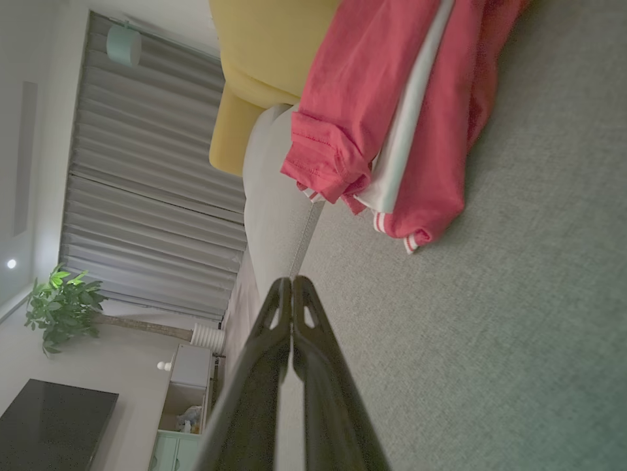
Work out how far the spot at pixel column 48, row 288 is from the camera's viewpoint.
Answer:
2.84 meters
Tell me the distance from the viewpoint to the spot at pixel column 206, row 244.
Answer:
3.78 meters
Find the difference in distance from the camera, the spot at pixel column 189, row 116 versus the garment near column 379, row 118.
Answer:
3.15 meters
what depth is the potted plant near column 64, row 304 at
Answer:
2.74 meters
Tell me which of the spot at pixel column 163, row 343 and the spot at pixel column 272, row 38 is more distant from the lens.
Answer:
the spot at pixel column 163, row 343
